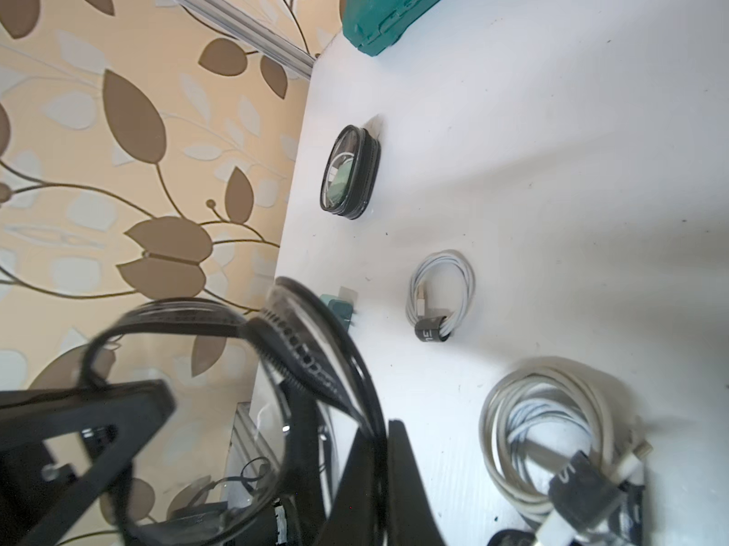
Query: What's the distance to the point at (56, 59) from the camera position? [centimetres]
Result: 51.1
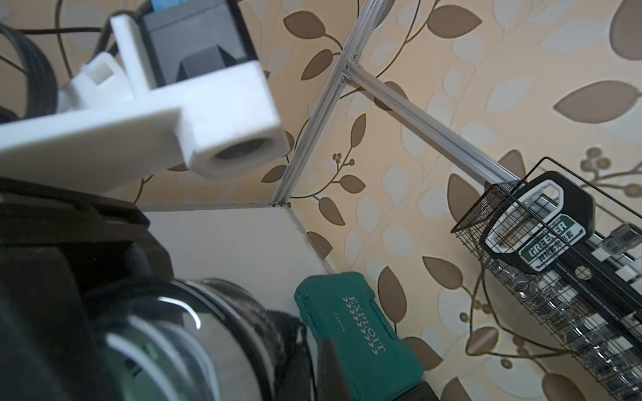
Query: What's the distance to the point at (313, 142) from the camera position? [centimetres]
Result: 82.8
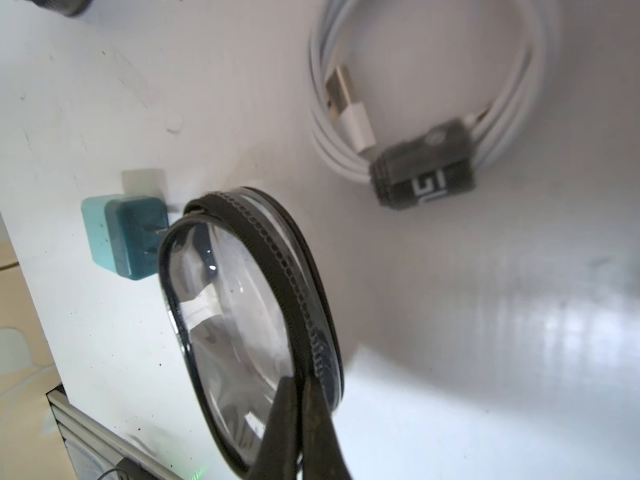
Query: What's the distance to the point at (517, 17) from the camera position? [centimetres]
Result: 6.9
